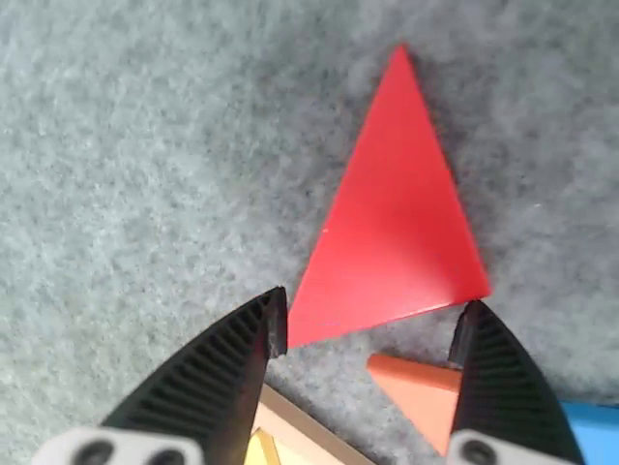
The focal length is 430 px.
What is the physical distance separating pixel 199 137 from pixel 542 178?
3.86 inches

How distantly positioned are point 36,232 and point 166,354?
0.221ft

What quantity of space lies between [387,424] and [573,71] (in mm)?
118

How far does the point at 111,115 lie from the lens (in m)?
0.141

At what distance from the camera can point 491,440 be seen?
0.245 feet

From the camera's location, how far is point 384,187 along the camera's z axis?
0.381 ft

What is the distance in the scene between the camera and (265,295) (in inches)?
4.57

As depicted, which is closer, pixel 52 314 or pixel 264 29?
pixel 264 29

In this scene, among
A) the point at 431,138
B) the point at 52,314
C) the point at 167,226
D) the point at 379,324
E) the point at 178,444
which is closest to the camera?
the point at 178,444

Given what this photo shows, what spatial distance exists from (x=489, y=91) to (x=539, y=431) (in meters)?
0.077

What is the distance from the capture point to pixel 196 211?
5.65 inches

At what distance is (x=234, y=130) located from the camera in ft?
0.431

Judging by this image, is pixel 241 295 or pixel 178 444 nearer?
pixel 178 444

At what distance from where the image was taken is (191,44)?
5.01 inches

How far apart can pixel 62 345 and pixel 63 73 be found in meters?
0.109

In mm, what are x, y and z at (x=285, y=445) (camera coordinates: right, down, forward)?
(-12, 75, 155)

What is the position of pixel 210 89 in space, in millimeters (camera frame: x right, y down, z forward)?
(-32, -42, 130)

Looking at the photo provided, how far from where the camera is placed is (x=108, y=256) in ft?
0.524

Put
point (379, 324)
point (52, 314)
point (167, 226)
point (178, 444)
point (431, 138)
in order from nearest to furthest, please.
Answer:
point (178, 444)
point (431, 138)
point (379, 324)
point (167, 226)
point (52, 314)

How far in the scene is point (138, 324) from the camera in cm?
16.6

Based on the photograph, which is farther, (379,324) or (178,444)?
(379,324)

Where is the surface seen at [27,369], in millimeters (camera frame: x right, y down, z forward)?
(-129, 60, 193)

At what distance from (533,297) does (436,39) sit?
0.241ft
